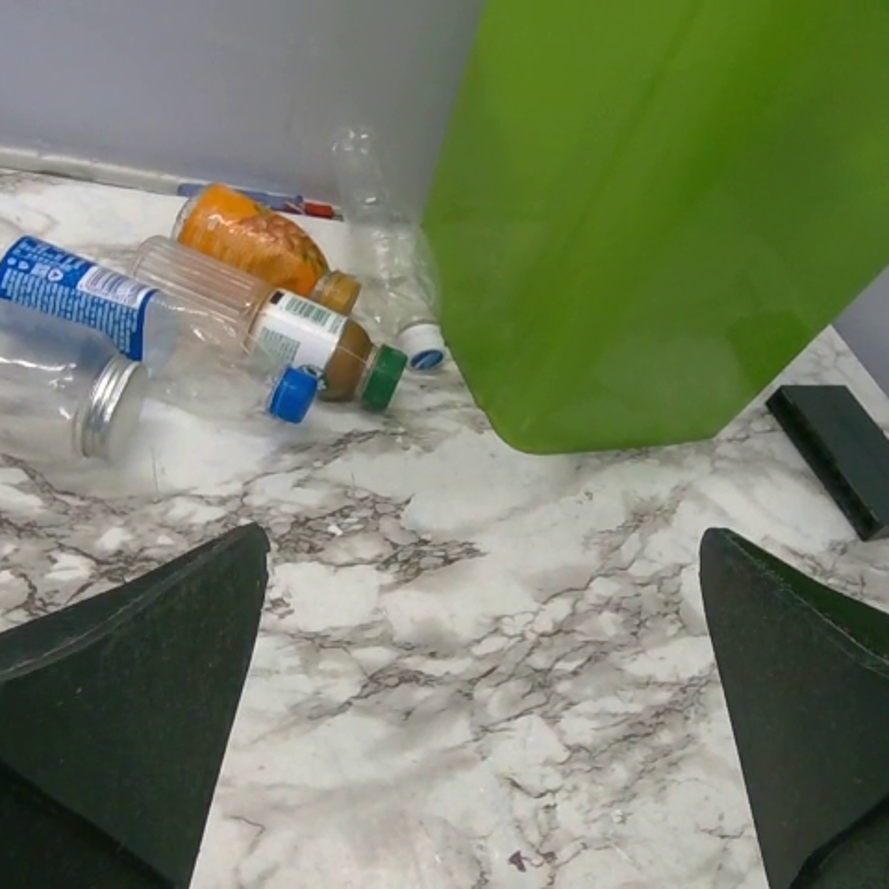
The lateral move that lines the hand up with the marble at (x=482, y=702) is 11 millimetres left.
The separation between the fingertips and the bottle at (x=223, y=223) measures 393 millimetres.
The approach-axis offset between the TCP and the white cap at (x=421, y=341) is 306 millimetres.
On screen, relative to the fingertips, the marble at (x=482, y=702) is lower.
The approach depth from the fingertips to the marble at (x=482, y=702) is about 64 millimetres.
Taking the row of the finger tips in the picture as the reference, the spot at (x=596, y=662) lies below it.
